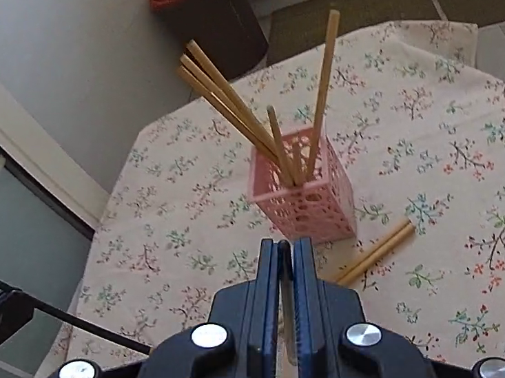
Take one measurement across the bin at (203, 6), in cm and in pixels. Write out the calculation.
Actual span ≈ 21.7 cm
Opposite edges: (178, 39), (249, 4)
Span in pixels = √((249 − 178)² + (39 − 4)²) = 79 px
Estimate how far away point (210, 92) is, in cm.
40.8
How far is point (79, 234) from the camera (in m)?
0.601
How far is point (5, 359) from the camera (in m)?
0.398
